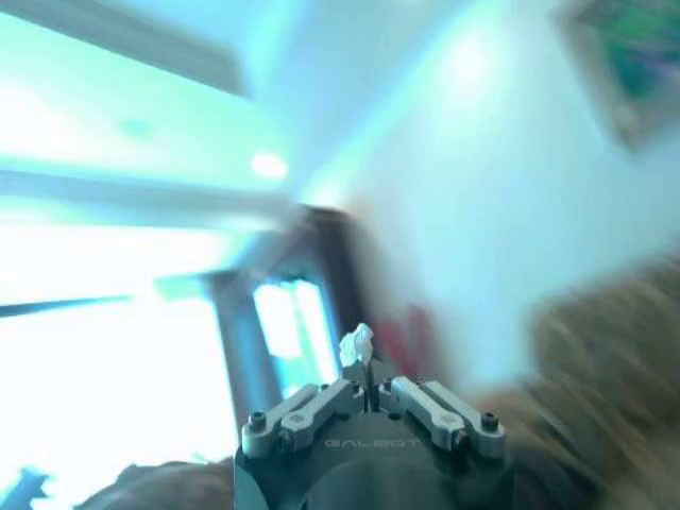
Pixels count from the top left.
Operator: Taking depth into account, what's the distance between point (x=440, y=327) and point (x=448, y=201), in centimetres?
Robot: ~54.8 cm
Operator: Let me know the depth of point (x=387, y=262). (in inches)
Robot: Approximately 88.0 in.
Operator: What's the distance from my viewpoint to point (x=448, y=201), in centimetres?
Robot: Estimated at 193.0 cm.
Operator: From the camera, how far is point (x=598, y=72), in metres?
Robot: I'd say 1.420 m.
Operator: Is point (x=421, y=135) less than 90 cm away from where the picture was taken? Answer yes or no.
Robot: no
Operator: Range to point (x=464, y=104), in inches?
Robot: 72.9 in, roughly.
